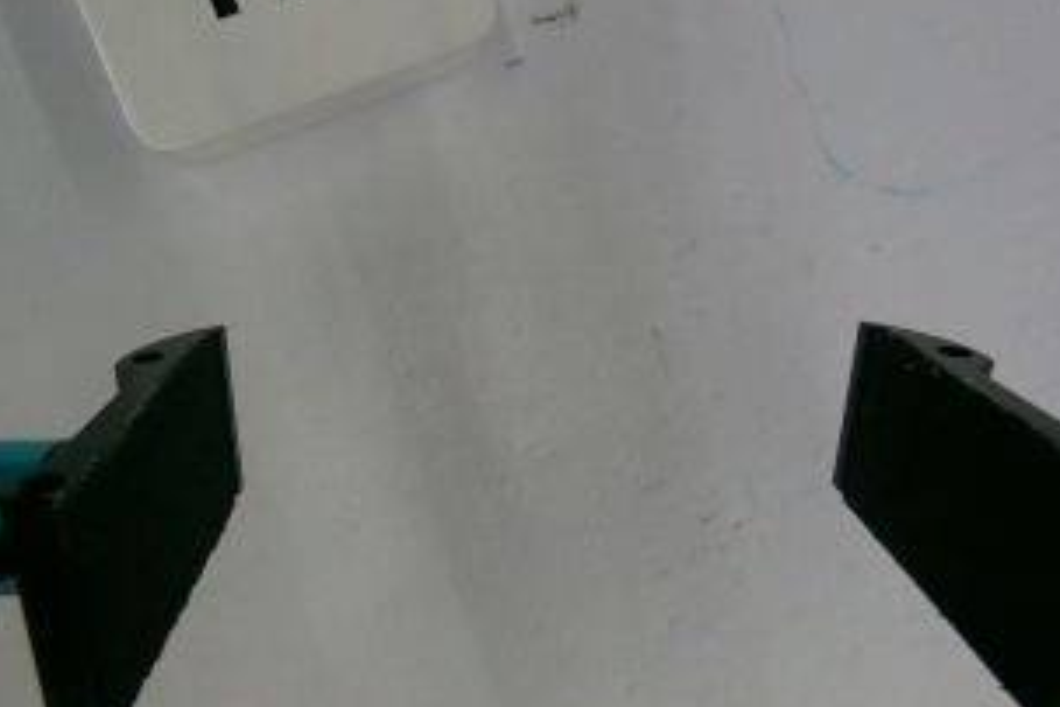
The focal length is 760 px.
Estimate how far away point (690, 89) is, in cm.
20.7
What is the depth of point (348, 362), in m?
0.204
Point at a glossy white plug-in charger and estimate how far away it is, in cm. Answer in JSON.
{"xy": [274, 8], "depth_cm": 16.4}
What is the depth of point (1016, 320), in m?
0.229
